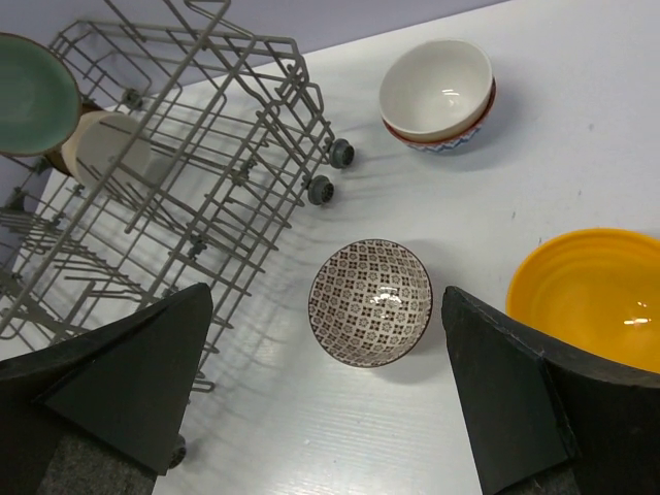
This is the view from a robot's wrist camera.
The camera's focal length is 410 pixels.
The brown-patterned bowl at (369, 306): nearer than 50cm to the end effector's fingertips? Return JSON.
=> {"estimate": true}
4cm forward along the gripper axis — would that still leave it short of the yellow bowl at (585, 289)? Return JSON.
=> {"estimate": true}
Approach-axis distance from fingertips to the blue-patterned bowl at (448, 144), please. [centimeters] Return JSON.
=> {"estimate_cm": 25.5}
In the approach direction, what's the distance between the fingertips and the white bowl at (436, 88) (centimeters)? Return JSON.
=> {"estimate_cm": 32.9}
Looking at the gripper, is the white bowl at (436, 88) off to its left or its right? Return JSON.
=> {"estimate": "right"}
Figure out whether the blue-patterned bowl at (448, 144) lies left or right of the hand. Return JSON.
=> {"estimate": "right"}
